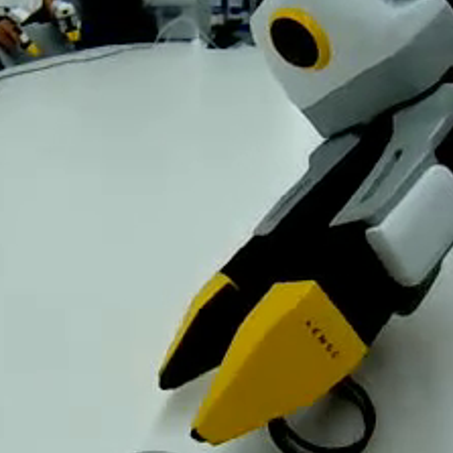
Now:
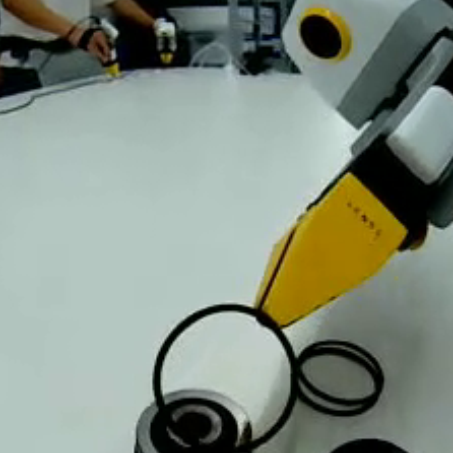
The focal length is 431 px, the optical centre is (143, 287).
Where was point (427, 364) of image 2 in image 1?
[421, 394]
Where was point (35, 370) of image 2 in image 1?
out of view
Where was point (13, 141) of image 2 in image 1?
out of view
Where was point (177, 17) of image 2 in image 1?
out of view
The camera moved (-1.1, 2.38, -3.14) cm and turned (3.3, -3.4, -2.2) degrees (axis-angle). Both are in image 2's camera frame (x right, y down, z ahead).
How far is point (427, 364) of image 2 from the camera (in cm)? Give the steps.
In image 1: (421, 394)
Lens distortion: too large to triangulate
Depth by eye ≈ 18.5 cm
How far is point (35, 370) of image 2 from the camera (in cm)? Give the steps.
In image 1: out of view, so can't triangulate
Depth by eye ≈ 20.5 cm
